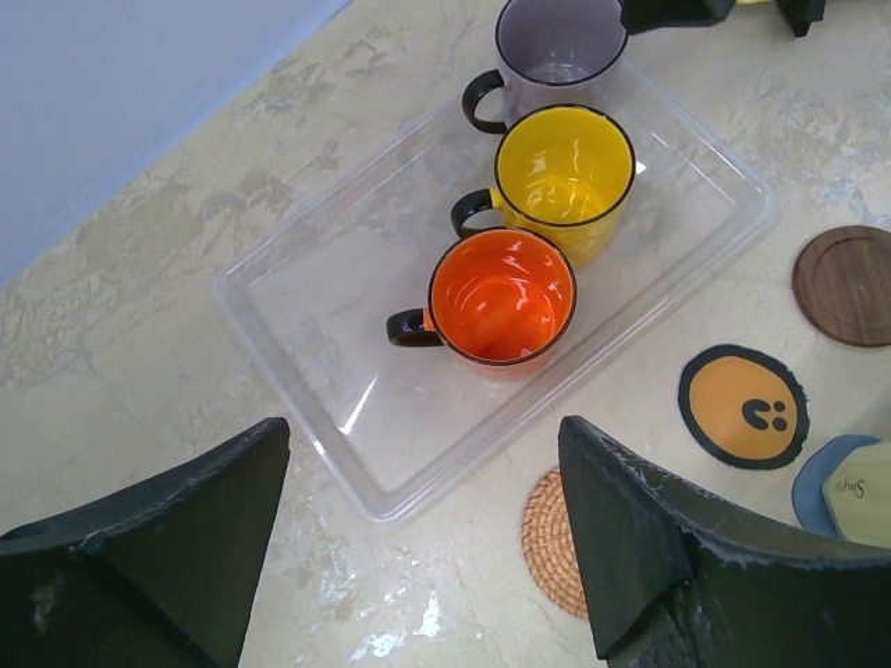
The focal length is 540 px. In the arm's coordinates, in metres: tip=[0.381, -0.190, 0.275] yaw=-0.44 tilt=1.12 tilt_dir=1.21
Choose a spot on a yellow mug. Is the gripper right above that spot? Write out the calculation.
Yellow mug: at (564, 163)
Where the gripper would land: (492, 470)
Error right in the picture ≈ 0.060 m
Error up in the picture ≈ 0.217 m
Picture right, in the arm's axes = (cos(yaw), sin(yaw)) = (cos(-0.44), sin(-0.44)) = (0.905, -0.426)
Picture up, in the arm's axes = (-sin(yaw), cos(yaw)) = (0.426, 0.905)
Move = error right × picture right + error up × picture up = 0.060 × (0.905, -0.426) + 0.217 × (0.426, 0.905) = (0.147, 0.171) m
Target = tip + move = (0.381, -0.190) + (0.147, 0.171) = (0.528, -0.019) m
Length of the move = √(0.147² + 0.171²) = 0.225 m
Lined up (within 0.02 m)? 0.225 ≥ 0.02, so no
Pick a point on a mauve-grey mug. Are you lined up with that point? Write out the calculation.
Mauve-grey mug: at (558, 45)
Where the gripper would land: (492, 470)
Error right in the picture ≈ 0.062 m
Error up in the picture ≈ 0.320 m
Picture right, in the arm's axes = (cos(yaw), sin(yaw)) = (cos(-0.44), sin(-0.44)) = (0.905, -0.426)
Picture up, in the arm's axes = (-sin(yaw), cos(yaw)) = (0.426, 0.905)
Move = error right × picture right + error up × picture up = 0.062 × (0.905, -0.426) + 0.320 × (0.426, 0.905) = (0.192, 0.263) m
Target = tip + move = (0.381, -0.190) + (0.192, 0.263) = (0.573, 0.073) m
Length of the move = √(0.192² + 0.263²) = 0.326 m
Lined up (within 0.02 m)? 0.326 ≥ 0.02, so no
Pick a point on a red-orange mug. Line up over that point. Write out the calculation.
Red-orange mug: at (503, 285)
Where the gripper would land: (492, 470)
Error right in the picture ≈ 0.012 m
Error up in the picture ≈ 0.129 m
Picture right, in the arm's axes = (cos(yaw), sin(yaw)) = (cos(-0.44), sin(-0.44)) = (0.905, -0.426)
Picture up, in the arm's axes = (-sin(yaw), cos(yaw)) = (0.426, 0.905)
Move = error right × picture right + error up × picture up = 0.012 × (0.905, -0.426) + 0.129 × (0.426, 0.905) = (0.066, 0.112) m
Target = tip + move = (0.381, -0.190) + (0.066, 0.112) = (0.447, -0.078) m
Length of the move = √(0.066² + 0.112²) = 0.130 m
Already lined up (within 0.02 m)? 0.130 ≥ 0.02, so no
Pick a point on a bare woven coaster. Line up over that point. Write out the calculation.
Bare woven coaster: at (549, 550)
Where the gripper would land: (492, 470)
Error right in the picture ≈ 0.037 m
Error up in the picture ≈ -0.053 m
Picture right, in the arm's axes = (cos(yaw), sin(yaw)) = (cos(-0.44), sin(-0.44)) = (0.905, -0.426)
Picture up, in the arm's axes = (-sin(yaw), cos(yaw)) = (0.426, 0.905)
Move = error right × picture right + error up × picture up = 0.037 × (0.905, -0.426) + (-0.053) × (0.426, 0.905) = (0.011, -0.064) m
Target = tip + move = (0.381, -0.190) + (0.011, -0.064) = (0.392, -0.254) m
Length of the move = √(0.011² + (-0.064)²) = 0.065 m
Already lined up (within 0.02 m)? 0.065 ≥ 0.02, so no
